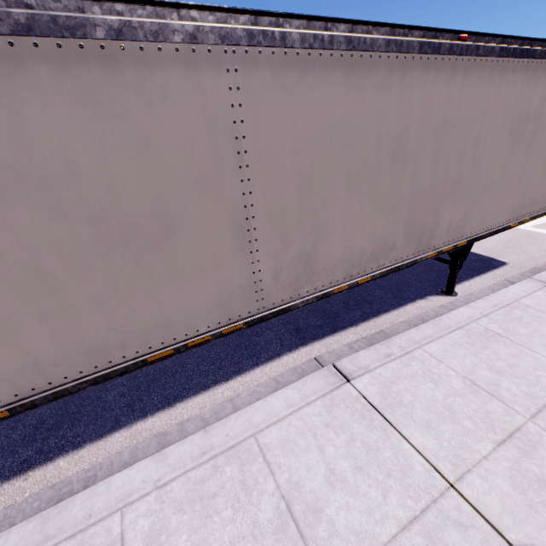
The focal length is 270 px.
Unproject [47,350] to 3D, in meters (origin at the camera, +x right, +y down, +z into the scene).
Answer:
(-1.91, 0.65, 2.31)

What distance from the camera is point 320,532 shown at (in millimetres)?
2088

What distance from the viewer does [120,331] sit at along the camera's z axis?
254 centimetres

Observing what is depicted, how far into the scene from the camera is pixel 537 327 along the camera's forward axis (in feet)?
13.6

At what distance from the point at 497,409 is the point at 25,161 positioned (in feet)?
15.5

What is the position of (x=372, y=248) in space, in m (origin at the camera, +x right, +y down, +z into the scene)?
(1.35, -0.33, 3.71)

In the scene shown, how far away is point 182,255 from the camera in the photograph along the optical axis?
2547 millimetres

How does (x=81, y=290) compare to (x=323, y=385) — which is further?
(x=323, y=385)

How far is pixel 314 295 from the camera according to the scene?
3.50 metres

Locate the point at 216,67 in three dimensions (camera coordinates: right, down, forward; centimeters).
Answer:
(-44, -160, 212)

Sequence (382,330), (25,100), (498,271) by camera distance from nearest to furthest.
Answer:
1. (25,100)
2. (382,330)
3. (498,271)

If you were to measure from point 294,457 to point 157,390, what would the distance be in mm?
2186

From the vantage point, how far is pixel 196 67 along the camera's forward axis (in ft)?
6.79

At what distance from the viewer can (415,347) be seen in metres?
3.78

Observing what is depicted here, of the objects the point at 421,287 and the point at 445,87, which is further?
the point at 421,287

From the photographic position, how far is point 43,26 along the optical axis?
5.37 ft

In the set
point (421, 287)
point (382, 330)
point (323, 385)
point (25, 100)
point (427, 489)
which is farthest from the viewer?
point (421, 287)

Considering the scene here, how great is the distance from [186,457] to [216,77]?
340 centimetres

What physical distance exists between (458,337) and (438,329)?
0.27 meters

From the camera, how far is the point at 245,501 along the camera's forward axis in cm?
232

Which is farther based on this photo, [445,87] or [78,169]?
[445,87]

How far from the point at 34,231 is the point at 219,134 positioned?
1584 mm

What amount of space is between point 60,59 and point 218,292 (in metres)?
2.08
